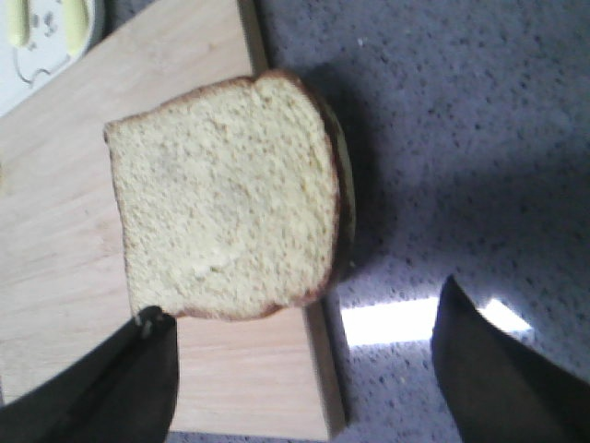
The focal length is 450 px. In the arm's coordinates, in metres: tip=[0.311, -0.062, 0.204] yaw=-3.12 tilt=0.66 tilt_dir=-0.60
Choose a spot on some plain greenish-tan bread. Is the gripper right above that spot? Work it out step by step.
Plain greenish-tan bread: at (232, 180)
Where the gripper would land: (424, 282)
Gap right in the image ≈ -0.078 m
Gap up in the image ≈ 0.048 m
Image right, in the arm's axes = (cos(yaw), sin(yaw)) = (cos(-3.12), sin(-3.12)) = (-1.000, -0.022)
Image up, in the arm's axes = (-sin(yaw), cos(yaw)) = (0.022, -1.000)
Move = gap right × image right + gap up × image up = -0.078 × (-1.000, -0.022) + 0.048 × (0.022, -1.000) = (0.079, -0.046) m
Target = tip + move = (0.311, -0.062) + (0.079, -0.046) = (0.390, -0.108) m
Distance to move = √(0.079² + (-0.046)²) = 0.091 m
Lined up (within 0.02 m)? 0.091 ≥ 0.02, so no
